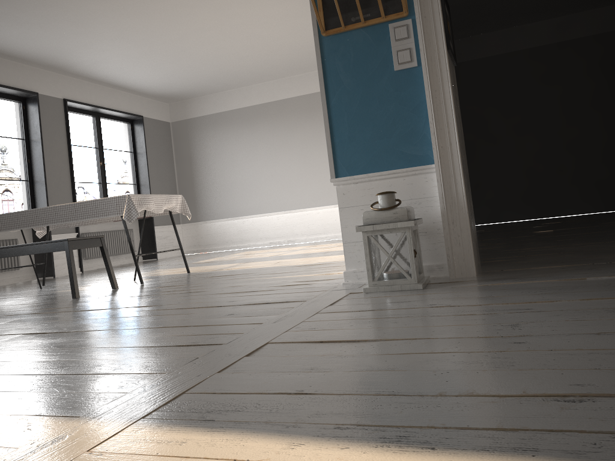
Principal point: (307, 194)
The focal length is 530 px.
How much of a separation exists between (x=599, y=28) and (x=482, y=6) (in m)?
2.03

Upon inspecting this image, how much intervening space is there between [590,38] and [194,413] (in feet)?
28.0

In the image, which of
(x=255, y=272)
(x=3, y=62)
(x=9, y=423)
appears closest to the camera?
(x=9, y=423)

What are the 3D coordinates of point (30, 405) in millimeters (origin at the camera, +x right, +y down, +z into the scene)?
(-695, 530, 1333)

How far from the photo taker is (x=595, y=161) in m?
7.85

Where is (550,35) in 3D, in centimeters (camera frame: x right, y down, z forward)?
(369, -242, 808)

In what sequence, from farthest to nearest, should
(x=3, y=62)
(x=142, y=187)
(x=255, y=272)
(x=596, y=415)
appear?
(x=142, y=187)
(x=3, y=62)
(x=255, y=272)
(x=596, y=415)

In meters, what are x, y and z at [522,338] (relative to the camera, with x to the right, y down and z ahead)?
(0.58, 0.39, 1.43)

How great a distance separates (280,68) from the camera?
9.04 m

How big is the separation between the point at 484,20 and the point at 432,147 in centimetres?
589

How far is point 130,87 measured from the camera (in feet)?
29.9

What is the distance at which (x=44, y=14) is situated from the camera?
5.92 meters

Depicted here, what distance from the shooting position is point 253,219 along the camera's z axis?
9.85 m

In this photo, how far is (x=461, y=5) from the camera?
23.3 feet

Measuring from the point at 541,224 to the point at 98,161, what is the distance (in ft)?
22.3

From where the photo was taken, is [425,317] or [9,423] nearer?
[9,423]

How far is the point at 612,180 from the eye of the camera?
7.77m

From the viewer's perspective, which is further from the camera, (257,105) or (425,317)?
(257,105)

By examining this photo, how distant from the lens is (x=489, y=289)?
2.27 meters

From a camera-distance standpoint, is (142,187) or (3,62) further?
(142,187)

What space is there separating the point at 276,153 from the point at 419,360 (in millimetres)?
8479

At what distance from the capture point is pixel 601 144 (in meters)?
7.83

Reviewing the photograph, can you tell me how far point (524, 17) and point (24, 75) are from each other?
7236mm
